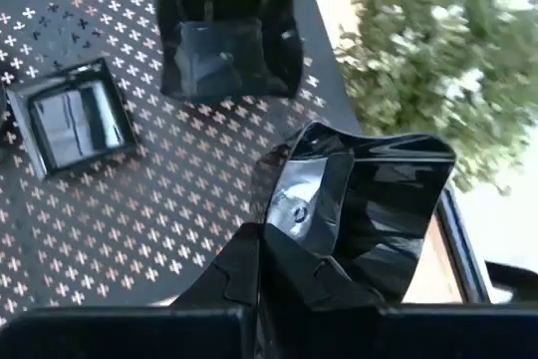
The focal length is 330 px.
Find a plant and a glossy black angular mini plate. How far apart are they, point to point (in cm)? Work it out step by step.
Plant: at (439, 59), depth ≈ 20.3 cm
Glossy black angular mini plate: at (70, 114), depth ≈ 20.9 cm
Gap across the image ≈ 23.9 cm
Depth gap = 20.9 − 20.3 = 0.6 cm
Straight-line distance = √(gap across the image² + depth gap²) = √(23.9² + 0.6²) = 23.9 cm
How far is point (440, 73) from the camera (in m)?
0.21
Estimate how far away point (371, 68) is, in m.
0.23
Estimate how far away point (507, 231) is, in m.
0.41
